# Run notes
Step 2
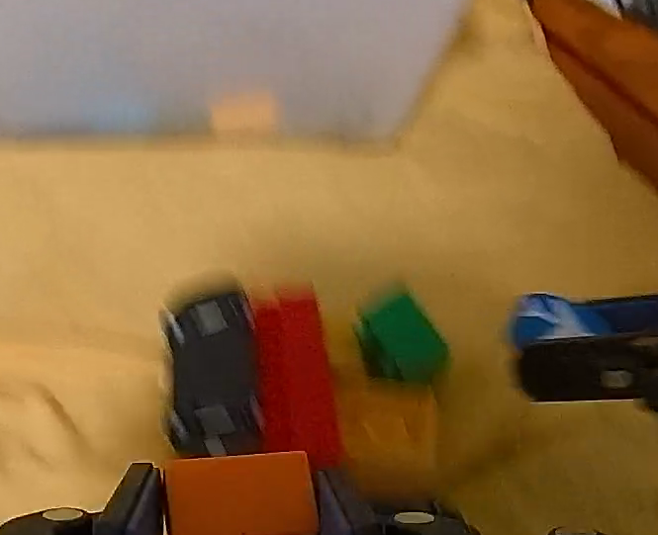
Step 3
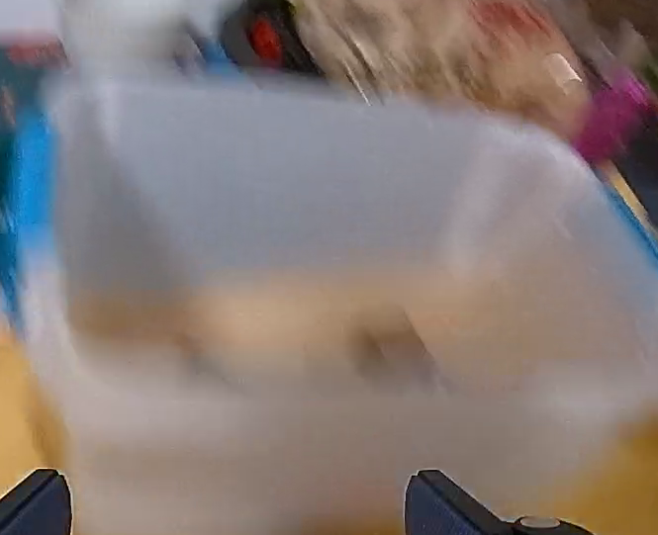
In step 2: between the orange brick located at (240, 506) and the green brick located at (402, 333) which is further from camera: the green brick
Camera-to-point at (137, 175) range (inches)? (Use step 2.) approximately 12.9in
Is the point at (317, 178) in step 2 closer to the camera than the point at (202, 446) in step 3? no
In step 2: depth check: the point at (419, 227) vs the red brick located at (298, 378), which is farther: the point at (419, 227)
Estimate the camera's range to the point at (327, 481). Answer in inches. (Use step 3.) approximately 10.8in
